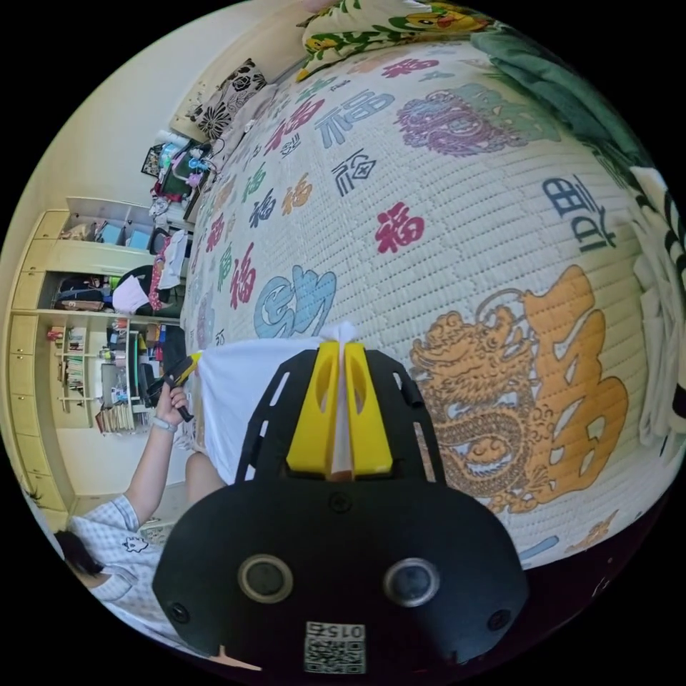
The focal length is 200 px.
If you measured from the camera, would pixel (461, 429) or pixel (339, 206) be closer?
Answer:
Pixel (461, 429)
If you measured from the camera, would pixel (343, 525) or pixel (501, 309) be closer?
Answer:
Pixel (343, 525)
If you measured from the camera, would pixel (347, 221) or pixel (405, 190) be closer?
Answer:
Pixel (405, 190)
